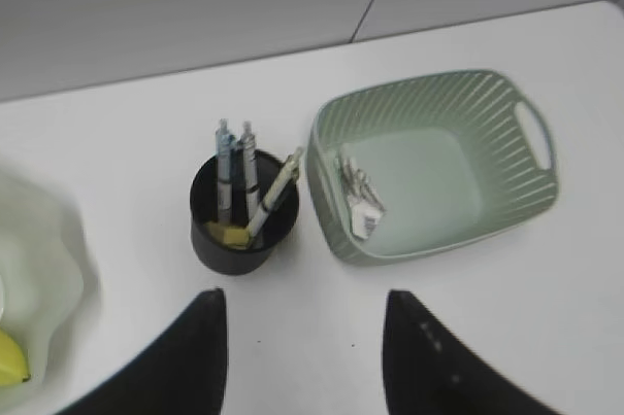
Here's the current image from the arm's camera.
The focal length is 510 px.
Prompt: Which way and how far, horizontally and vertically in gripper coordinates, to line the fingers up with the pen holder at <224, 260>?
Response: Left: 0.059 metres, down: 0.117 metres.

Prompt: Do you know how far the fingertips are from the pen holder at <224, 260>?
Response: 0.282 metres.

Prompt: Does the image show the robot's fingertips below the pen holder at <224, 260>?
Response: Yes.

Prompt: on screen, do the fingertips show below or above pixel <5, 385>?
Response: Above.

